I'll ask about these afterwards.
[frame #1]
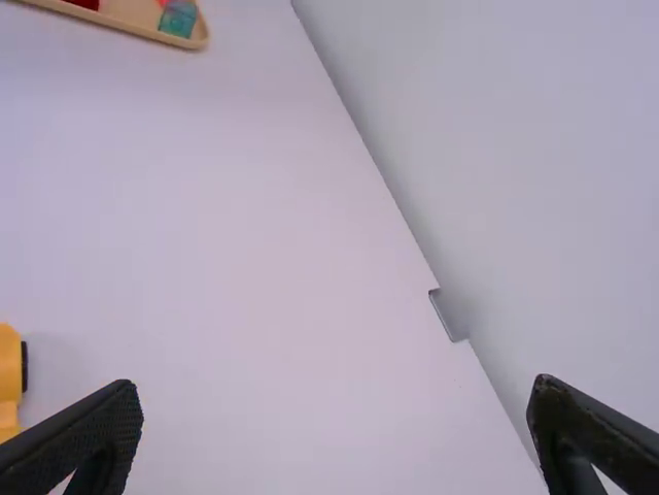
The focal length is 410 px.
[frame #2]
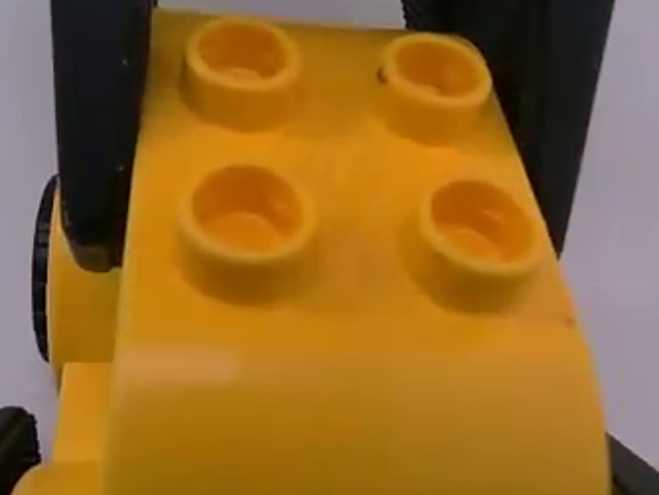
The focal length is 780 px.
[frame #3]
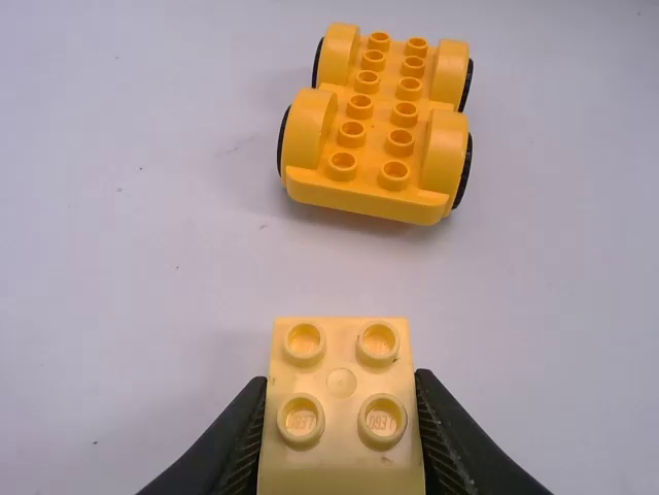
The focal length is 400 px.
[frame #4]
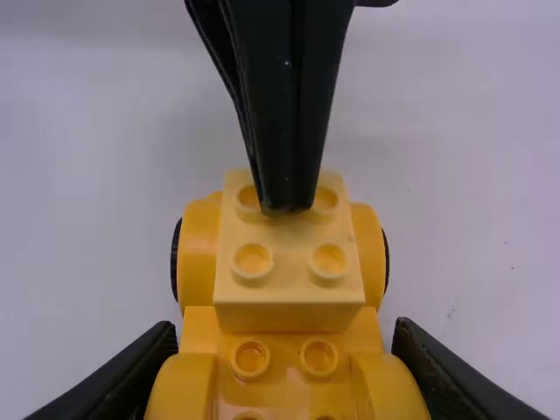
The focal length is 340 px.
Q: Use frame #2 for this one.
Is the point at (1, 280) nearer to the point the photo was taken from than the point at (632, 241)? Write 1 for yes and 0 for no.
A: 1
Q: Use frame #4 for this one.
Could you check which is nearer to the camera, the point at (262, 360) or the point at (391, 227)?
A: The point at (262, 360).
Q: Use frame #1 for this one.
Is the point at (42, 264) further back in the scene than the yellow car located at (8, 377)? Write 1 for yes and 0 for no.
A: 1
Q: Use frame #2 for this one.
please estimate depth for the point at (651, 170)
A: ~0.150 meters.
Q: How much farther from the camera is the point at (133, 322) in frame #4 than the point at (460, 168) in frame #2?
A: 0.045 meters.
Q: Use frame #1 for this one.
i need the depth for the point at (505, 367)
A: ~0.456 meters.
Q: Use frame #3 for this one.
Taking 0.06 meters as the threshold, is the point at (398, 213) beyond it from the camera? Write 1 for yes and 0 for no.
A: 1
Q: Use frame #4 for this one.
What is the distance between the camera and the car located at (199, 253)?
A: ~0.089 meters.
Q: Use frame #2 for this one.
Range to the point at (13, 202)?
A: ~0.127 meters.
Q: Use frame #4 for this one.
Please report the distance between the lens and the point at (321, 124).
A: ~0.066 meters.
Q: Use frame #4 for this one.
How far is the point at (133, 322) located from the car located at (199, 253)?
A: ~0.040 meters.
